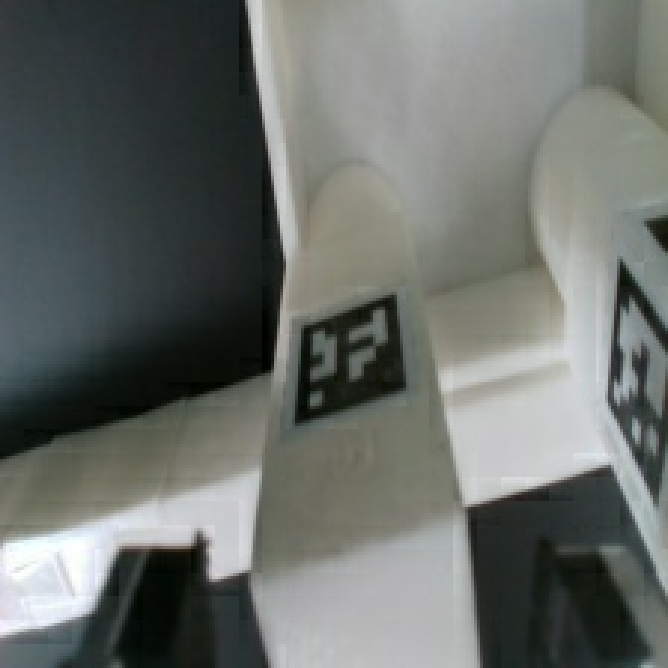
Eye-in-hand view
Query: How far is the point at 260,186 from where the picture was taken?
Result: 14.3 centimetres
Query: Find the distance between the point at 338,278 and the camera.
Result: 10.8 centimetres
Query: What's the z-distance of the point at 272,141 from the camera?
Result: 11.0 centimetres
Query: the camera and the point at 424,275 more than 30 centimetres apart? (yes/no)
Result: no
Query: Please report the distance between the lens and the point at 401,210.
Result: 13.7 centimetres
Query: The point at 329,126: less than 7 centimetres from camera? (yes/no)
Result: no
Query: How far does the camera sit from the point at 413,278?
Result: 10.3 centimetres
